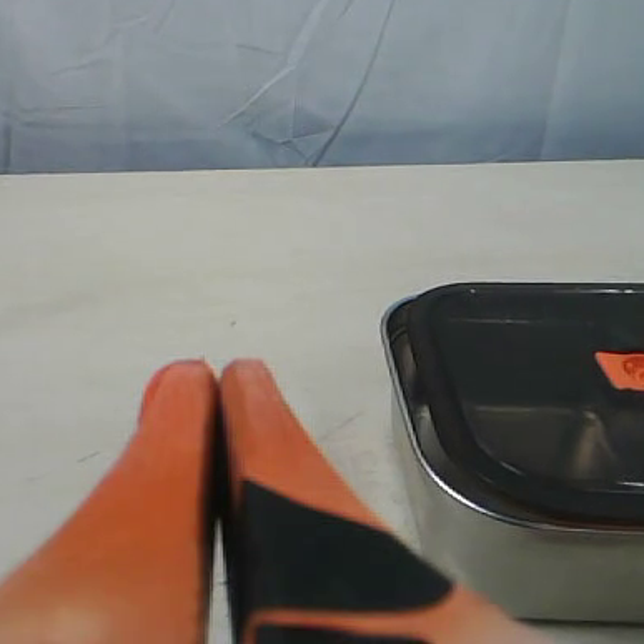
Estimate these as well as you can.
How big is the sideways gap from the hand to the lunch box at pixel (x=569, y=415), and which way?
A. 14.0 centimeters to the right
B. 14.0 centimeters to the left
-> A.
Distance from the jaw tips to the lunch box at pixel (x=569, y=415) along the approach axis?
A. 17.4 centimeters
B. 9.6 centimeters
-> A.
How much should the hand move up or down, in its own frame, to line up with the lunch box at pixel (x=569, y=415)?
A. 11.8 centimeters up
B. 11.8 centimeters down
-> B.
